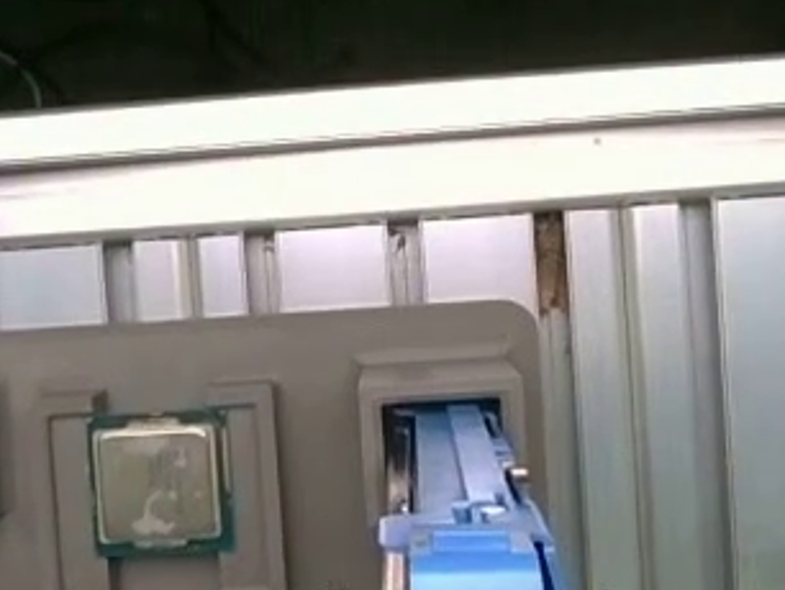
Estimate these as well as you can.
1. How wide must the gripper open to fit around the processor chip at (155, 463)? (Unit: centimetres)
3.4 centimetres
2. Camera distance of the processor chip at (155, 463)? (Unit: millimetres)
262 millimetres
